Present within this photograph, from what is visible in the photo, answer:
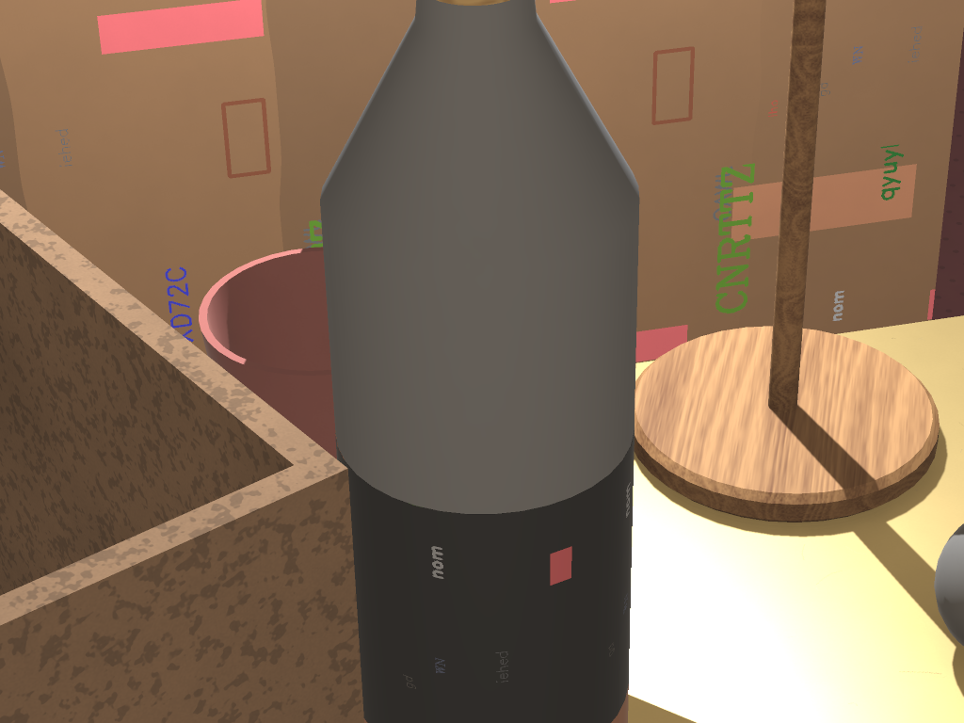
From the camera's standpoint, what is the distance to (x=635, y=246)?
1.997 feet

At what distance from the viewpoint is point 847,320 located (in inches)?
56.36

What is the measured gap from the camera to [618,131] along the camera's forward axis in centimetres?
131.7

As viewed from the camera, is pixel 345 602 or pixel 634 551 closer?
pixel 345 602

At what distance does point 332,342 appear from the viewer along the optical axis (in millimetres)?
623

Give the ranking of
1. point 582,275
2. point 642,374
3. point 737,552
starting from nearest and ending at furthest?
point 582,275 → point 737,552 → point 642,374

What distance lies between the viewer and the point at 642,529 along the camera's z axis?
863 mm

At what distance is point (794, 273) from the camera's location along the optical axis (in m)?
0.866

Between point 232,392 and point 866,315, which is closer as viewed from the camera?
point 232,392

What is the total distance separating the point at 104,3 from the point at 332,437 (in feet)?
1.646

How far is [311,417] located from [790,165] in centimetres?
21.2

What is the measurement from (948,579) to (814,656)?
0.058 metres

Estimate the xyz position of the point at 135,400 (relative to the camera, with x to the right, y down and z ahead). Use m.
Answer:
(-0.093, 0.010, 0.594)

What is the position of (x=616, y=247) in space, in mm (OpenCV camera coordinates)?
(36, -31, 592)

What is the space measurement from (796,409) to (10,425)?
1.157 feet

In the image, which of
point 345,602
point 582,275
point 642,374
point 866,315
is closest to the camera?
point 345,602

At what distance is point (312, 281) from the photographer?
83.3cm

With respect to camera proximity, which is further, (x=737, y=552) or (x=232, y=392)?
(x=737, y=552)

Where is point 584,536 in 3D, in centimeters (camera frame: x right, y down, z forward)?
(2.9, 5.0, 63.4)

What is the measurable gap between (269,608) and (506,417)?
0.329 ft

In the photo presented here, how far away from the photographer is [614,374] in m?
0.615

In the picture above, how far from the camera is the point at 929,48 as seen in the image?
133.6 cm

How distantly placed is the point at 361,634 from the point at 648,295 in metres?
0.739
